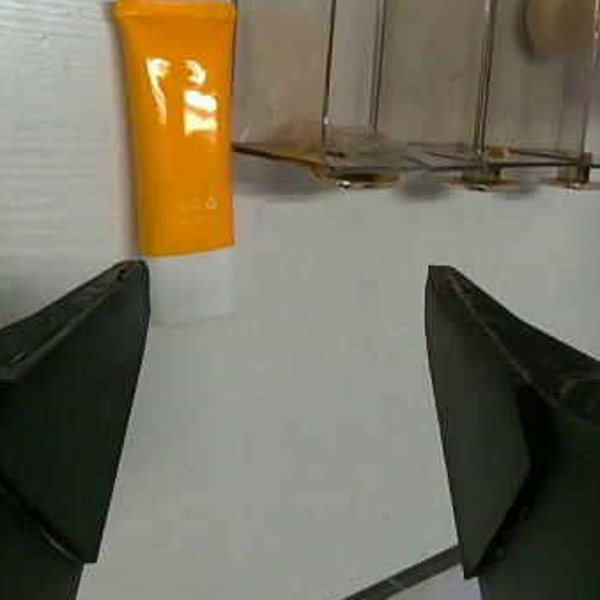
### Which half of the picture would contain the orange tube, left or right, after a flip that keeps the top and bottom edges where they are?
right

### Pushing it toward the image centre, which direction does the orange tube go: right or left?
right

